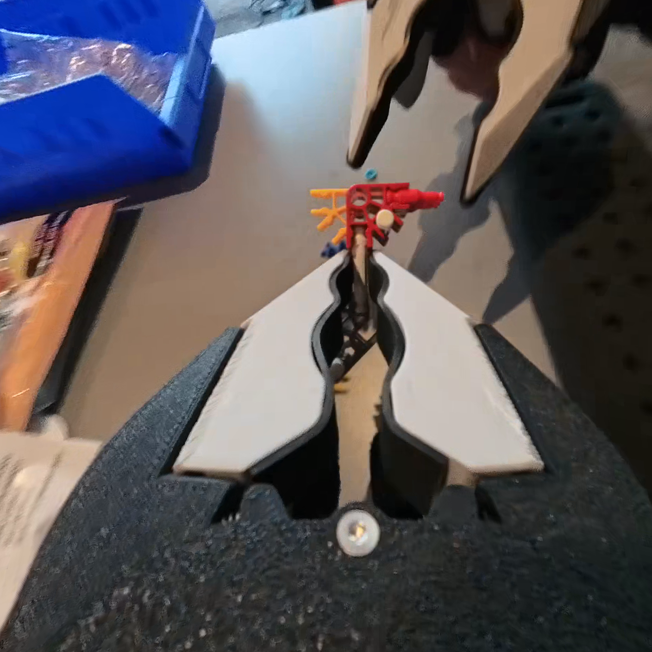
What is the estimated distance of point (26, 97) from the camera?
0.282 metres

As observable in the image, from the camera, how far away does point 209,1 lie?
2155 mm

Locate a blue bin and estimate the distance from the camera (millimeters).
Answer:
[65, 90], 277 millimeters

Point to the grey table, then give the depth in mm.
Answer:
(286, 119), 350 mm

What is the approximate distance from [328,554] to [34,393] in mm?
294

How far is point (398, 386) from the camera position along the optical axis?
7.8 cm

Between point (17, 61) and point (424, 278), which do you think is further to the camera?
point (17, 61)

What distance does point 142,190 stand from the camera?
1.212 ft

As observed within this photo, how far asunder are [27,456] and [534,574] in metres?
0.176

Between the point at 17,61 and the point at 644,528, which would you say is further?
the point at 17,61

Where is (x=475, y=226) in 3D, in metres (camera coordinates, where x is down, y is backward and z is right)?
(-0.071, -0.243, 0.107)

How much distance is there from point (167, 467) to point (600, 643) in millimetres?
64

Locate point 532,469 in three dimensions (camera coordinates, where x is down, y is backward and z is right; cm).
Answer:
(2.4, -6.2, 3.6)

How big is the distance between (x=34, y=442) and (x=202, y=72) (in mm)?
364

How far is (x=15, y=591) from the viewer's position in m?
0.145

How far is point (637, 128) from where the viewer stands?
0.690 ft

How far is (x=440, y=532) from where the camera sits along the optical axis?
52mm

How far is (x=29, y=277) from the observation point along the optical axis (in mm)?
338

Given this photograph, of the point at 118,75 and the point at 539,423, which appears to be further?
the point at 118,75
